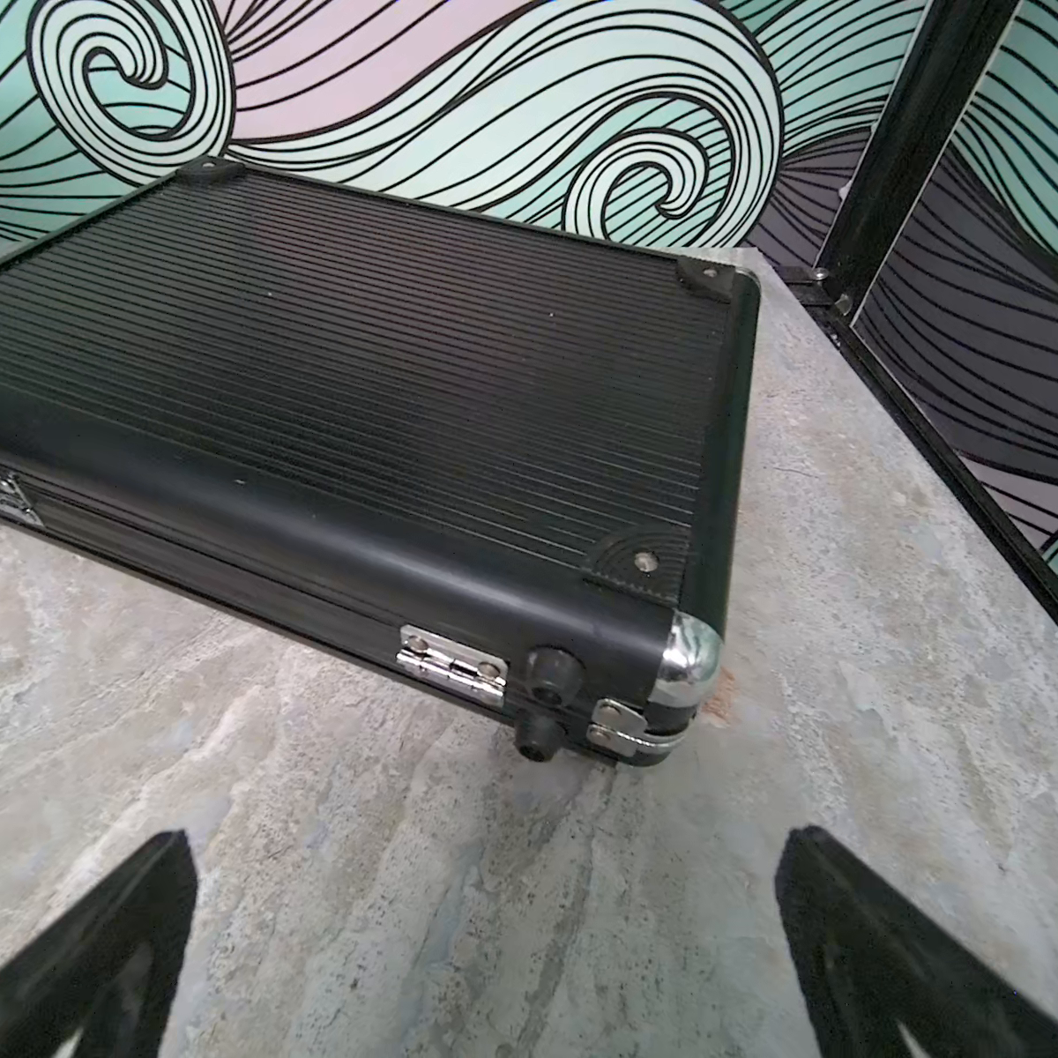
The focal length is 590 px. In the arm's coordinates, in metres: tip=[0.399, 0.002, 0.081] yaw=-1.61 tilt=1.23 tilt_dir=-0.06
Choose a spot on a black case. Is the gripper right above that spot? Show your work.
Black case: at (391, 420)
Going straight down, the gripper lands at: (457, 962)
Offset right in the picture ≈ -0.027 m
Offset up in the picture ≈ 0.126 m
Picture right, in the arm's axes = (cos(yaw), sin(yaw)) = (cos(-1.61), sin(-1.61)) = (-0.039, -0.999)
Picture up, in the arm's axes = (-sin(yaw), cos(yaw)) = (0.999, -0.039)
Move = offset right * picture right + offset up * picture up = -0.027 * (-0.039, -0.999) + 0.126 * (0.999, -0.039) = (0.127, 0.022) m
Target = tip + move = (0.399, 0.002) + (0.127, 0.022) = (0.526, 0.024) m
Length of the move = sqrt(0.127^2 + 0.022^2) = 0.129 m
Lined up (within 0.02 m)? 0.129 >= 0.02, so no
